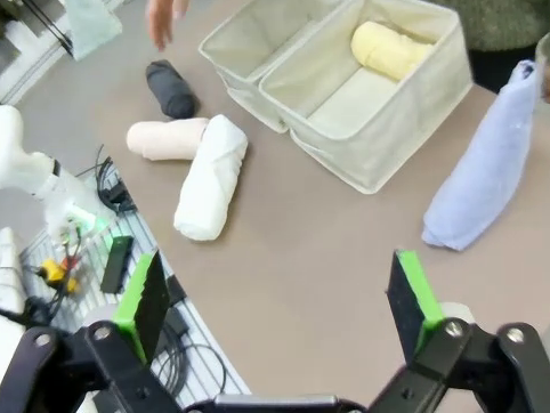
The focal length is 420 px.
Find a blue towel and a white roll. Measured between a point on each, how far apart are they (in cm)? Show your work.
Blue towel: pixel (482, 184), depth ≈ 46.3 cm
White roll: pixel (201, 216), depth ≈ 65.2 cm
Gap across the image ≈ 37.5 cm
Depth gap = 65.2 - 46.3 = 18.9 cm
Straight-line distance = √(gap across the image² + depth gap²) = √(37.5² + 18.9²) = 42.0 cm
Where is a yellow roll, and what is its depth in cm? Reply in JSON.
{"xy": [383, 50], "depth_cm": 67.8}
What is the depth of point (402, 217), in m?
0.578
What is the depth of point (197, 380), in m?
0.707
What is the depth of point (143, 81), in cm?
112.5
